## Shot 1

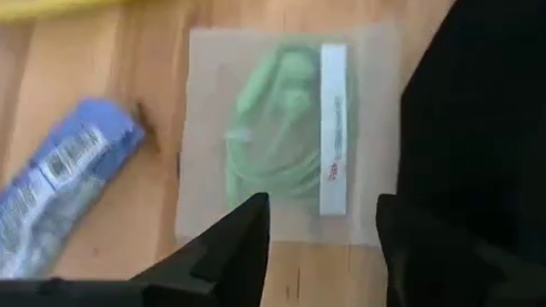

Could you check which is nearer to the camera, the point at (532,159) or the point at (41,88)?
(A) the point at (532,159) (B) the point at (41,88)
A
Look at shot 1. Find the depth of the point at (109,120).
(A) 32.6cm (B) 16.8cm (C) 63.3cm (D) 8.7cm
B
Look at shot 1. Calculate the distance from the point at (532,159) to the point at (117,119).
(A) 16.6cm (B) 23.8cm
A
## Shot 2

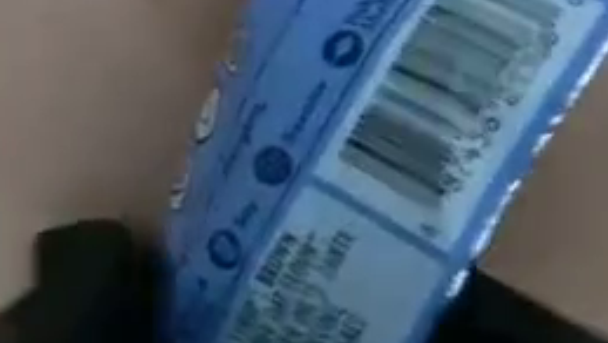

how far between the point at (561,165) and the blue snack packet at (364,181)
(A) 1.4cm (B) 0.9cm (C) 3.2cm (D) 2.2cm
C
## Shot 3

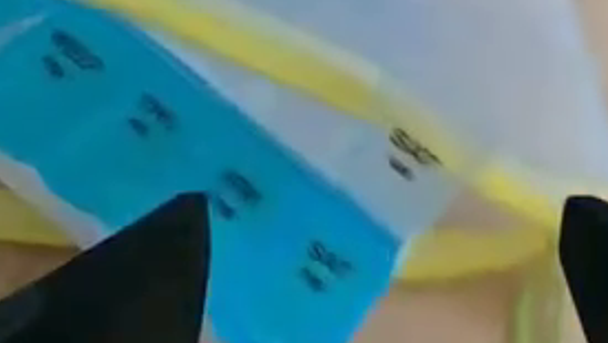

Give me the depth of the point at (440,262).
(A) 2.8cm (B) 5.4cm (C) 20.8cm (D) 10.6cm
C
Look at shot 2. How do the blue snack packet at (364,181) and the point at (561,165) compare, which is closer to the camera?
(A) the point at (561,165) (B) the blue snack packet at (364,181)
B
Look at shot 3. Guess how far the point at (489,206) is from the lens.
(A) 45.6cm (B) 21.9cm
B
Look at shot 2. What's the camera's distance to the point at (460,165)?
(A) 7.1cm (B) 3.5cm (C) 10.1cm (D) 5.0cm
A
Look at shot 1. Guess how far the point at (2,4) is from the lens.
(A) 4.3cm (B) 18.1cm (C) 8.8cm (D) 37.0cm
B
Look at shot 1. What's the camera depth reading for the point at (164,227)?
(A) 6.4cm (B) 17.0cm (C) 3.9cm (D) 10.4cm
B
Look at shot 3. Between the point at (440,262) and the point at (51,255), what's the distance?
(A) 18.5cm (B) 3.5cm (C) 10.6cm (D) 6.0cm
C
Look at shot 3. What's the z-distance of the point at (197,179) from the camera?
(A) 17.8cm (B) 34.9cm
A
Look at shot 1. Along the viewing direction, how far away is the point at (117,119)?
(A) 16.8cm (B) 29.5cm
A
